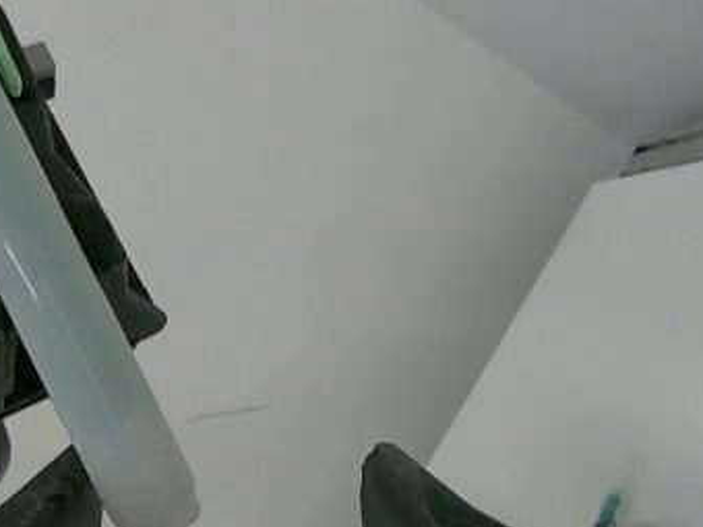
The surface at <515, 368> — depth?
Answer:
0.685 m
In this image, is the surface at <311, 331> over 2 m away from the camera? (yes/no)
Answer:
no
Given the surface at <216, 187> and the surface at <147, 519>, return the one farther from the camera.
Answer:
the surface at <216, 187>
